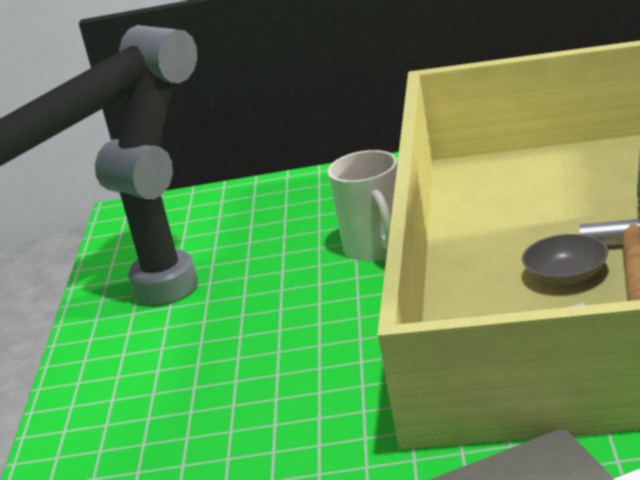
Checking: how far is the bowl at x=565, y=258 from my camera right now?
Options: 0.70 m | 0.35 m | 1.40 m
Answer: 1.40 m
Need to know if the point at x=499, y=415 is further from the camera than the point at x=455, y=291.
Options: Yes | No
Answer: No
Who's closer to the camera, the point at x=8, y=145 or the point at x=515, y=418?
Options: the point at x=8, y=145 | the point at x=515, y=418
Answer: the point at x=515, y=418
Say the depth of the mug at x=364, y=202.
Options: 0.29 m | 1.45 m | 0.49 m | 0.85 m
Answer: 1.45 m
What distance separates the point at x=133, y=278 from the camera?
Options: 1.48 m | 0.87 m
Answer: 1.48 m
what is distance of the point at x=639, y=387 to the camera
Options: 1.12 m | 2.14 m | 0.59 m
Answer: 1.12 m
